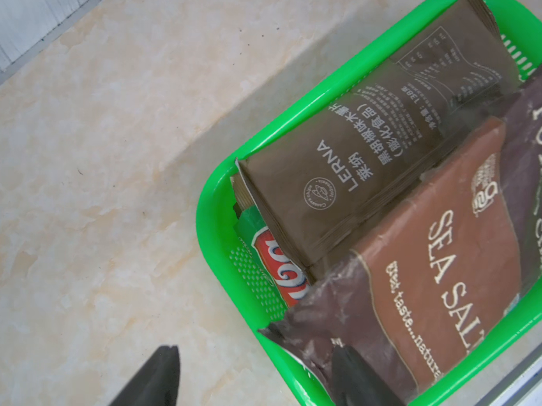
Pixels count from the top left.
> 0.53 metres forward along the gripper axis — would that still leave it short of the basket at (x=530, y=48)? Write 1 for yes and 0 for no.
0
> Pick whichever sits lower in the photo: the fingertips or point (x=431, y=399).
point (x=431, y=399)
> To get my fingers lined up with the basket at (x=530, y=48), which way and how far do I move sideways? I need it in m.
0.269 metres right
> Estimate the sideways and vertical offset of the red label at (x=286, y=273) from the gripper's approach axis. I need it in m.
0.034 metres right, 0.063 metres down
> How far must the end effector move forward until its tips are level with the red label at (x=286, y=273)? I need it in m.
0.111 metres
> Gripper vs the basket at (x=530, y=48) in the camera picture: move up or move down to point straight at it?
up
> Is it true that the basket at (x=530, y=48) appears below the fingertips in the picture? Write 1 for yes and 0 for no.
0
